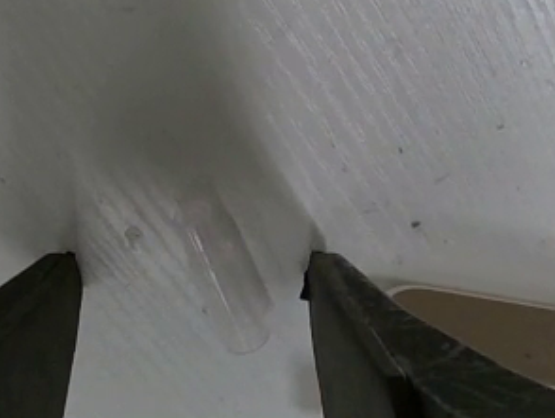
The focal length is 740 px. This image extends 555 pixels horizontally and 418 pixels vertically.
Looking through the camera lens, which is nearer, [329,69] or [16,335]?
[16,335]

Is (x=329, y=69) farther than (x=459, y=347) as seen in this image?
Yes

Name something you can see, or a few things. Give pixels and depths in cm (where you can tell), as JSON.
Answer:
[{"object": "small clear cap", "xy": [229, 269]}, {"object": "tan eraser", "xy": [535, 343], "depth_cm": 15.0}]

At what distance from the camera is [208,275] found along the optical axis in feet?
0.494

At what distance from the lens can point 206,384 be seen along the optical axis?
16.7cm

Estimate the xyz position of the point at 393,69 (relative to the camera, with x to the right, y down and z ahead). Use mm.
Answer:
(20, -24, 130)

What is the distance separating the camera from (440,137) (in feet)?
0.454

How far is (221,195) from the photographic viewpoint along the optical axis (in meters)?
0.141

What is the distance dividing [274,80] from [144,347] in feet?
0.219

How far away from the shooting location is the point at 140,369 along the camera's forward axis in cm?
16.3

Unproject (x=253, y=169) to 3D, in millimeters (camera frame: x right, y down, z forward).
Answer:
(-5, -7, 138)

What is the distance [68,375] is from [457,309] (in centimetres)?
7.8

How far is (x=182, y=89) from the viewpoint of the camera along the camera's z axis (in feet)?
0.422

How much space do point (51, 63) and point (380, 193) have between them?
6.5cm

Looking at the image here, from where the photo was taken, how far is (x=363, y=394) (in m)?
0.093

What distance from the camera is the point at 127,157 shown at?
135 millimetres

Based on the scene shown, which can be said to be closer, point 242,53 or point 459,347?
point 459,347

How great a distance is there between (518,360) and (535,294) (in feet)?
0.070
